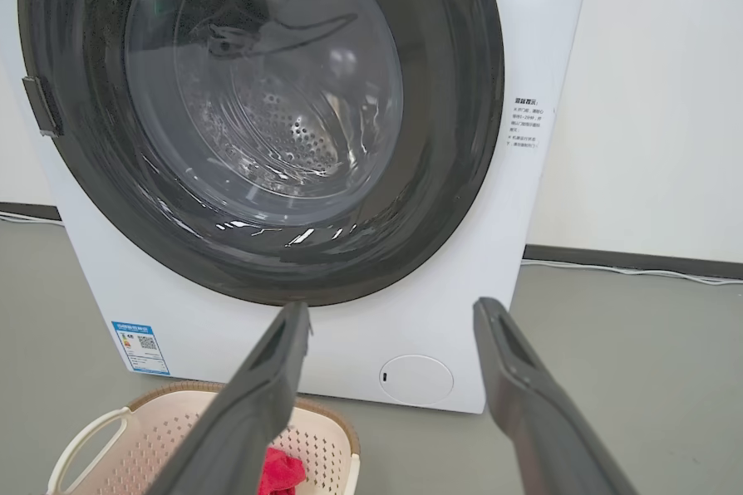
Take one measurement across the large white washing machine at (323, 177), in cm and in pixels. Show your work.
Real size ≈ 62.3 cm
Opposite edges: (48, 177), (538, 177)
Apparent size = 538 − 48 = 490 px
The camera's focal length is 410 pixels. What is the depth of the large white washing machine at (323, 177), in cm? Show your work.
Depth = focal length × real size / apparent size = 410 × 62.3 / 490 = 52.1 cm
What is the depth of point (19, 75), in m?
0.454
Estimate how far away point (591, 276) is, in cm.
108.9
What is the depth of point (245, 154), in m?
0.514
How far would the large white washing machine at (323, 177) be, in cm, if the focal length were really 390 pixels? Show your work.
Depth = focal length × real size / apparent size = 390 × 62.3 / 490 = 49.6 cm
